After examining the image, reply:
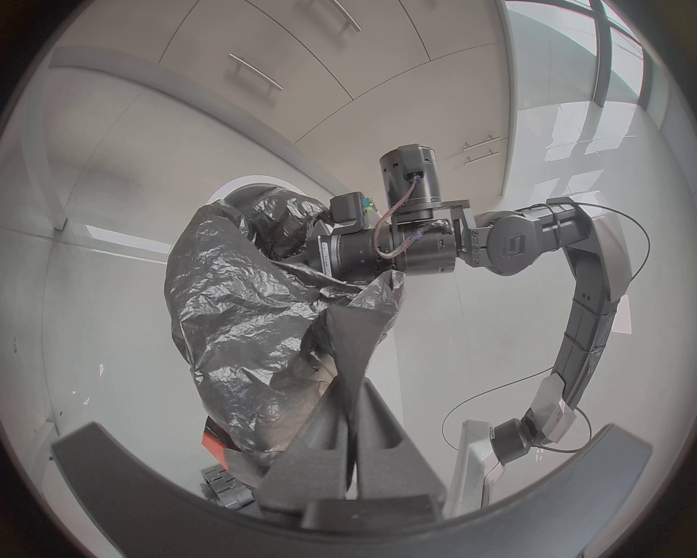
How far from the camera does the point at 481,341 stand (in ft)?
2.529

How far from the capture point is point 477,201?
85.5 centimetres

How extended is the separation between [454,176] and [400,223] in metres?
0.763

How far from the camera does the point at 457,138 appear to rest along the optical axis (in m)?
0.494

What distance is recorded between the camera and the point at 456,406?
2.524ft

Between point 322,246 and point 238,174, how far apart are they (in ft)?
1.564

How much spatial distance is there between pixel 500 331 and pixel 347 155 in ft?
3.270

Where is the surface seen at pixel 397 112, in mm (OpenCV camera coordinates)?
(138, -478, 416)

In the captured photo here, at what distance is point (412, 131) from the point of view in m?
0.482

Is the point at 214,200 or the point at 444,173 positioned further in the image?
the point at 444,173

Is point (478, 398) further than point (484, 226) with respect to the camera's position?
Yes

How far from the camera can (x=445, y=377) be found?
0.833 m

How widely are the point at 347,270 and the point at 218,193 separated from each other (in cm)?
15.6

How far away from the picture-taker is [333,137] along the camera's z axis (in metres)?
0.492

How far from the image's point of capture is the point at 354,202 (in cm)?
18.8

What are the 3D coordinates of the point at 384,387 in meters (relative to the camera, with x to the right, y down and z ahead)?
(0.171, 0.515, 0.824)

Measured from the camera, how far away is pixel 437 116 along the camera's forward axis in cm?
42.1

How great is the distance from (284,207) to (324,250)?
74mm

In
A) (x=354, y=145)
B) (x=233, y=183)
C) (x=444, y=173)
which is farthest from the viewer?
(x=444, y=173)

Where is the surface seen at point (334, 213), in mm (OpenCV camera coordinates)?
(-16, -72, 195)

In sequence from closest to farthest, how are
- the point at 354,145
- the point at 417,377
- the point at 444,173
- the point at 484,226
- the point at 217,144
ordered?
the point at 484,226 → the point at 217,144 → the point at 354,145 → the point at 444,173 → the point at 417,377

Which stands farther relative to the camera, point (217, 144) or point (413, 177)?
point (217, 144)

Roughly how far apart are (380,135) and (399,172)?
1.650 ft
